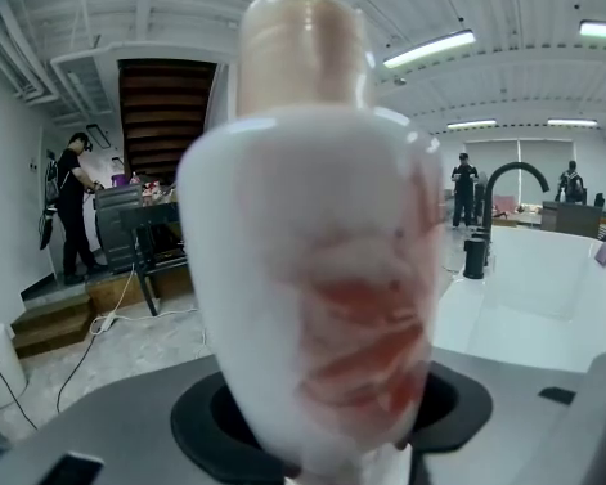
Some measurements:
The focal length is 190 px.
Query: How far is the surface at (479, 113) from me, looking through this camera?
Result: around 3079 millimetres
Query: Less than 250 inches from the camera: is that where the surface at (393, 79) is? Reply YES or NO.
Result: YES
